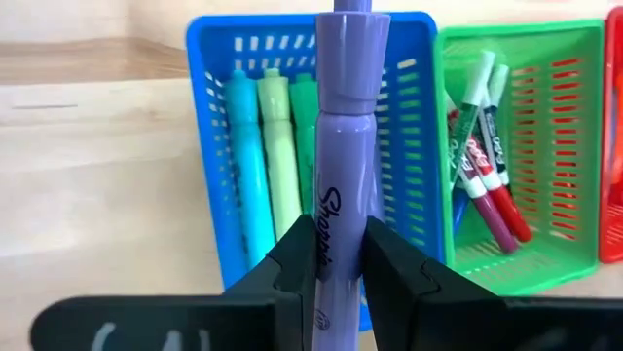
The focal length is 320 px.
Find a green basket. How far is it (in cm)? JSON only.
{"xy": [550, 52], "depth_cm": 19.6}
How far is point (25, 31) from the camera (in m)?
0.16
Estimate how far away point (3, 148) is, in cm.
15.9
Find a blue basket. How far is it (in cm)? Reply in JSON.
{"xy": [249, 43], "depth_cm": 14.0}
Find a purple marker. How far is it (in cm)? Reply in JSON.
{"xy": [348, 48], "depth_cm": 6.7}
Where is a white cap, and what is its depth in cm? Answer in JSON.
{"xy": [477, 84], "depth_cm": 18.4}
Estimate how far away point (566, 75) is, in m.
0.19
